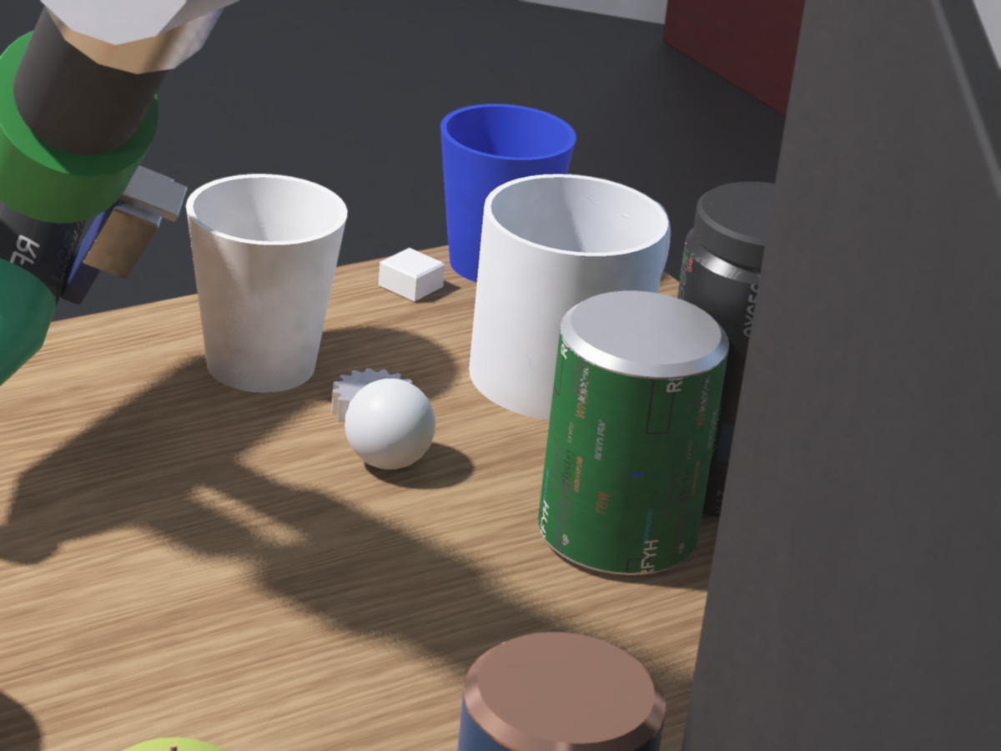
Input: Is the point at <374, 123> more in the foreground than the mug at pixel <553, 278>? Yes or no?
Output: no
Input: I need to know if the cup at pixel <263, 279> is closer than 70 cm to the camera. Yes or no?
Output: no
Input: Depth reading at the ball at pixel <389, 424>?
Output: 101.6 cm or so.
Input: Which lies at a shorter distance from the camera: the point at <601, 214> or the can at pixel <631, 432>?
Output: It looks like the can at pixel <631, 432> is nearer.
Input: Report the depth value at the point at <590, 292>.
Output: Approximately 105.9 cm.
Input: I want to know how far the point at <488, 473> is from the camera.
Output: Roughly 104.7 cm from the viewpoint.
